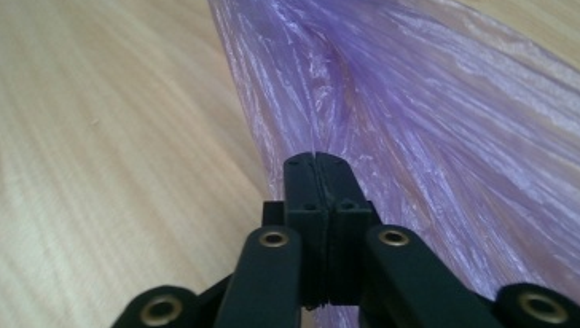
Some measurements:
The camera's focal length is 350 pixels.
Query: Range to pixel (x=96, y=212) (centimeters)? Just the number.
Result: 11.7
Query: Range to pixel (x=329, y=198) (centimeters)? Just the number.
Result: 8.2
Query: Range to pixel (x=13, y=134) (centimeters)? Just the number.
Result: 12.8
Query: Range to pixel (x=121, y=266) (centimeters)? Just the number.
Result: 11.0
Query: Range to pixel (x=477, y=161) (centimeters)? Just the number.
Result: 12.1
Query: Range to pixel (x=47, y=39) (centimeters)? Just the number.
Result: 15.1
